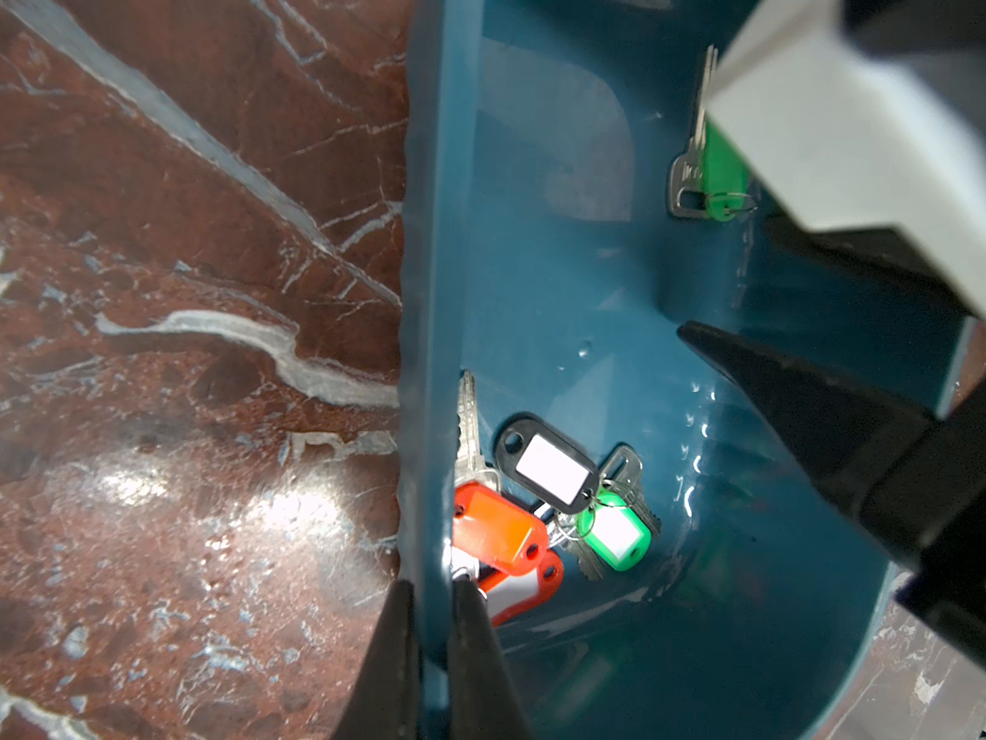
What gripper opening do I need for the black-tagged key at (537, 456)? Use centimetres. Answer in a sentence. The real width of the black-tagged key at (537, 456) is roughly 2.2 cm.
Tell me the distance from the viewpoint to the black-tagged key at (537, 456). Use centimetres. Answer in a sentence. From the viewpoint of this photo, the black-tagged key at (537, 456) is 14.9 cm away.
